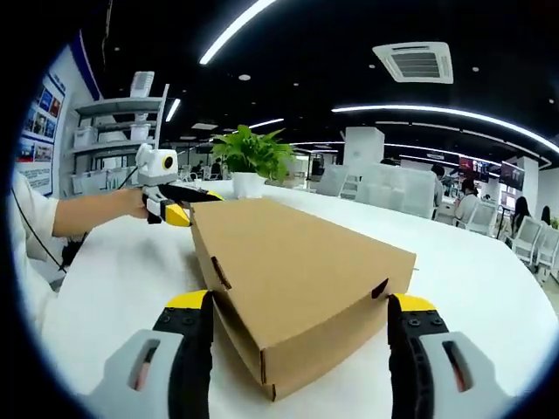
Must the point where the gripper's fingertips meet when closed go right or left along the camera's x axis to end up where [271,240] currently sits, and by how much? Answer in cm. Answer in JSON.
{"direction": "left", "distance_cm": 3.1}

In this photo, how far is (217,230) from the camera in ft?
0.511

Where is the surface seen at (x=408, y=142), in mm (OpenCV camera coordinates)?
(3417, -2110, 4493)

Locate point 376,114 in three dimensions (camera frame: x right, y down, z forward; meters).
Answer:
(2.074, -2.484, 3.852)

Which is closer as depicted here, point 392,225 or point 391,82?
point 392,225

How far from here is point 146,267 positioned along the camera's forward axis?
217 mm

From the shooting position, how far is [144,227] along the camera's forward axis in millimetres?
375

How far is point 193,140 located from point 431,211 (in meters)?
6.177

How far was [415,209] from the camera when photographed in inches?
32.77

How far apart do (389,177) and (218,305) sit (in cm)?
106.6

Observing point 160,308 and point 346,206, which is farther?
point 346,206

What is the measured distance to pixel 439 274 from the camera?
260mm

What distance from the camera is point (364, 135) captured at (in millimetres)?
4645

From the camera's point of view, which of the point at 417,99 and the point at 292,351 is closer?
the point at 292,351

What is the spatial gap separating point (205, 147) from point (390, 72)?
5.339 m

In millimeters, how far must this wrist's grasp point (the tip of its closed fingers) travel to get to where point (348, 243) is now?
50

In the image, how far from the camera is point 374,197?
0.999 metres

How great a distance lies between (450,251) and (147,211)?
28.36 inches

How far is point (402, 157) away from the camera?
16.338 feet

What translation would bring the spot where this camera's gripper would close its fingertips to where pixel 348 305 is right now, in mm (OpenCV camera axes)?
(16, -9, -46)

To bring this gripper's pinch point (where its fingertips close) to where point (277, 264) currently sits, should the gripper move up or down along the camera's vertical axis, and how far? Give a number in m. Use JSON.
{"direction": "up", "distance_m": 0.022}

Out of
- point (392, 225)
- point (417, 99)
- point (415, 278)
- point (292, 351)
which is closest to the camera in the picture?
point (292, 351)

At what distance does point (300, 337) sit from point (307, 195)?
105.8 cm

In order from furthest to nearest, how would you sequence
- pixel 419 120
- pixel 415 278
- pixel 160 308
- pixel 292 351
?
pixel 419 120 → pixel 415 278 → pixel 160 308 → pixel 292 351

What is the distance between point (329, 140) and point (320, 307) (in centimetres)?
540.4

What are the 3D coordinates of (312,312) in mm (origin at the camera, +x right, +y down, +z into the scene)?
(8, 46, 76)

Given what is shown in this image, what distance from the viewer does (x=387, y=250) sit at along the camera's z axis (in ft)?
0.459
